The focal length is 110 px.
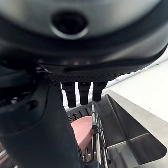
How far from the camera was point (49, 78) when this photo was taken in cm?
6.6

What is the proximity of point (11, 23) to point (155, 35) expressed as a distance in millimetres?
67

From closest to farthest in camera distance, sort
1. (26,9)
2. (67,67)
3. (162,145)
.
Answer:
1. (26,9)
2. (67,67)
3. (162,145)

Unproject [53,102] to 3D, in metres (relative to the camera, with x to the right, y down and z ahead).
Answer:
(-0.019, 0.011, 0.064)

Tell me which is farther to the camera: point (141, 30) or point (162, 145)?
point (162, 145)

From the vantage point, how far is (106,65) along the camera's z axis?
6.6cm

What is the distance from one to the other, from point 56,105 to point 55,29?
4.2 centimetres

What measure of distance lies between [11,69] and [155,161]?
0.367 feet

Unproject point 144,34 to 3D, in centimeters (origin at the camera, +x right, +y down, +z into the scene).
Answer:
(2.9, -2.4, 5.3)

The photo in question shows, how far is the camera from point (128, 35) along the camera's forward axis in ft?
0.17

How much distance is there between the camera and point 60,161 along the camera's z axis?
0.07 metres

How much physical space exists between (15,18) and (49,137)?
62mm

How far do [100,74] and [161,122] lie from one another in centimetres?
9.6

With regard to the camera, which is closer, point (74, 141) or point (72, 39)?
point (72, 39)

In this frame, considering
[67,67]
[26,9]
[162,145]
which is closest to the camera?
[26,9]

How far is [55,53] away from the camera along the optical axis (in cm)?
5.3

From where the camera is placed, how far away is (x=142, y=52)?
0.06m

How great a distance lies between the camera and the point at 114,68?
0.226 feet

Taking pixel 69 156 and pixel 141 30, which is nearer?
pixel 141 30

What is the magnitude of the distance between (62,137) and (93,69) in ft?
0.16

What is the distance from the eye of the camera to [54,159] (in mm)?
64

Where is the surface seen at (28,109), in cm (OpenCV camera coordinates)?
(-2.8, 1.3, 5.2)

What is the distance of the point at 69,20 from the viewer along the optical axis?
0.153ft
